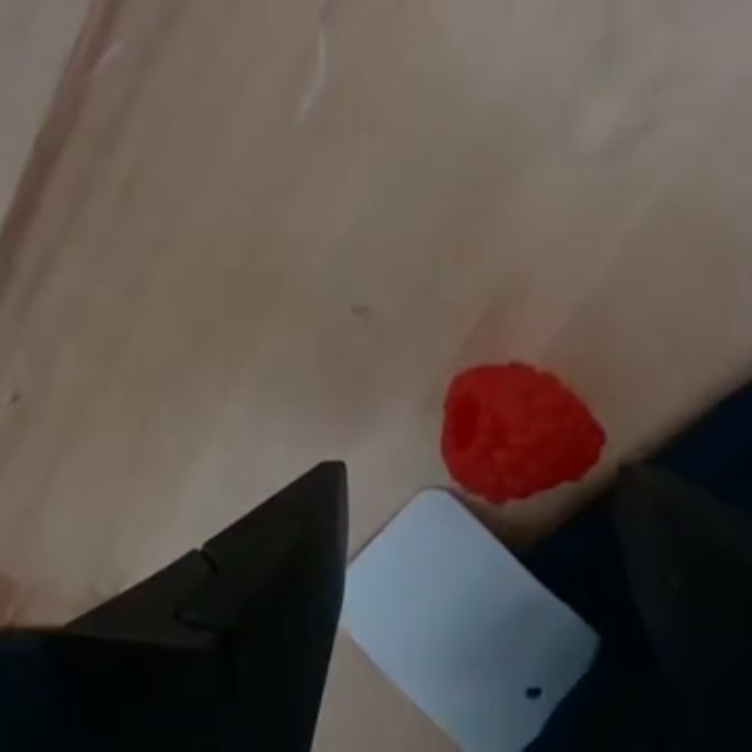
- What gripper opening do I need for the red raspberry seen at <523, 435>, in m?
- approximately 0.027 m
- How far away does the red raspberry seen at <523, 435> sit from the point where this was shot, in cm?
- approximately 11.7 cm
